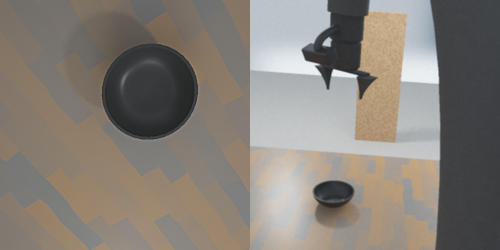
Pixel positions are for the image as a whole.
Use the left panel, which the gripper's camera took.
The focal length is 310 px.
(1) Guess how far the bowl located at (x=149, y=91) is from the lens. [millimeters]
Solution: 320 mm.
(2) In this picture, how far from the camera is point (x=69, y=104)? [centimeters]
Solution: 32.7 cm.
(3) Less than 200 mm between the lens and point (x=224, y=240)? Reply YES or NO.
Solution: NO.
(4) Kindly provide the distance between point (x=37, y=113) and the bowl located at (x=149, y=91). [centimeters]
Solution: 12.0 cm.
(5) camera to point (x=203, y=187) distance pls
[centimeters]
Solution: 36.0 cm.
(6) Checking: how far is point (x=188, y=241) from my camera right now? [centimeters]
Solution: 38.4 cm.
